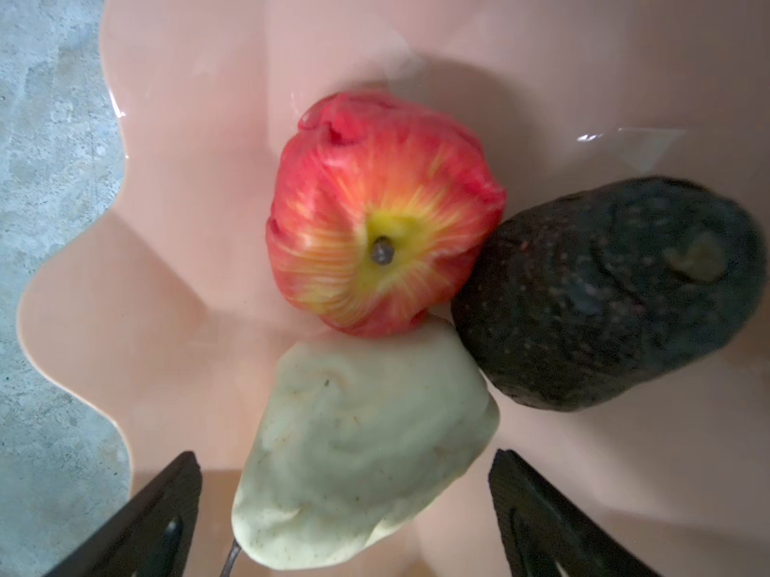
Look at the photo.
Input: If this photo were flipped vertically, would the dark avocado appear on the left or right side of the gripper?
(A) right (B) left
Output: A
Input: To pass between the dark avocado and the cream pear without going around either, which side of the dark avocado should the fingers skim past, left or right?
(A) right (B) left
Output: B
Input: Reading the image line by line, starting at the top like a page of text, which of the cream pear or the dark avocado comes later?
(A) the dark avocado (B) the cream pear
Output: B
